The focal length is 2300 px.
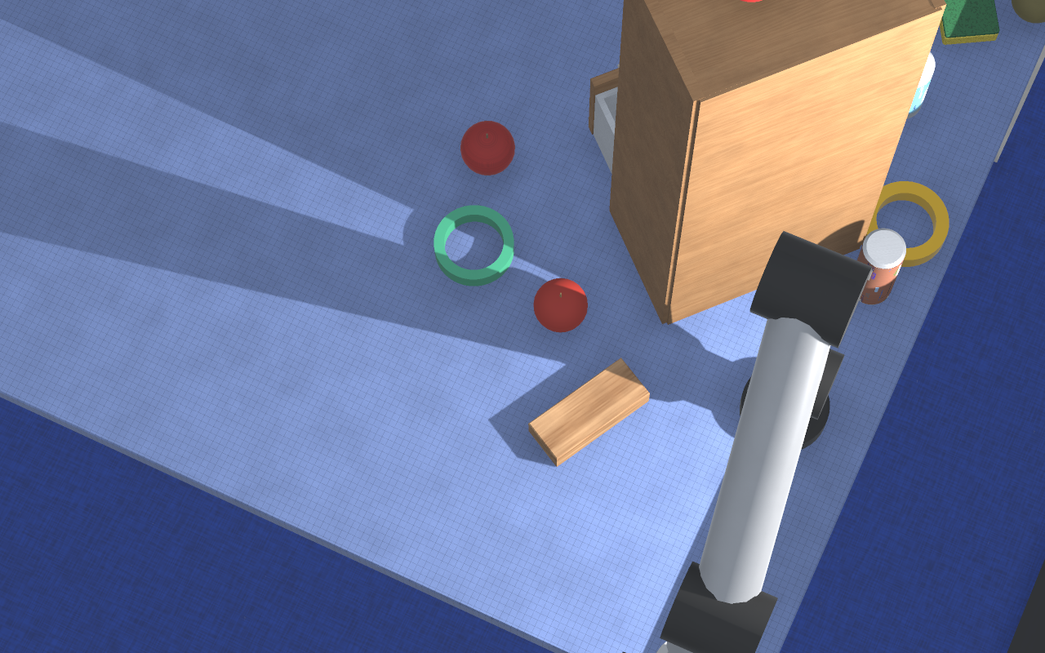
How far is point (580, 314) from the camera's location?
2.864 m

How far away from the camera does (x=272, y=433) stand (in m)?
2.863

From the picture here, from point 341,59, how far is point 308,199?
0.672 feet

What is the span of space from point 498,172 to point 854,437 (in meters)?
0.564

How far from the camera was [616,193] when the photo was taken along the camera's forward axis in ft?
9.403

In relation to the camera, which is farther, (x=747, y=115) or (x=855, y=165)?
(x=855, y=165)

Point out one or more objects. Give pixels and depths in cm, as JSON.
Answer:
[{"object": "can", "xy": [883, 263], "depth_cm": 278.9}]

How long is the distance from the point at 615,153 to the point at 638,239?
0.409 ft

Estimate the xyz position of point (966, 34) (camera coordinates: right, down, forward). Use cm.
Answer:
(58.1, -38.2, 301.3)

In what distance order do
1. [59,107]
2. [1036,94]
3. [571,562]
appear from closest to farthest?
[571,562] < [59,107] < [1036,94]

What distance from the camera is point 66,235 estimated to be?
2.956 meters

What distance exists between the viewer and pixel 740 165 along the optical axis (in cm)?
249.8

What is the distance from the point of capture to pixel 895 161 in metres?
2.981

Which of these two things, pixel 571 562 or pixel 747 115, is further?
pixel 571 562

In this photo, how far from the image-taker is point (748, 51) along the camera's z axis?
2.313 metres

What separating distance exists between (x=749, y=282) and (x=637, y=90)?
0.439m

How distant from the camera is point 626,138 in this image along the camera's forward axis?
8.793 feet

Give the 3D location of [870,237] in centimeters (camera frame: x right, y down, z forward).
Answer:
(42.4, -10.8, 280.0)
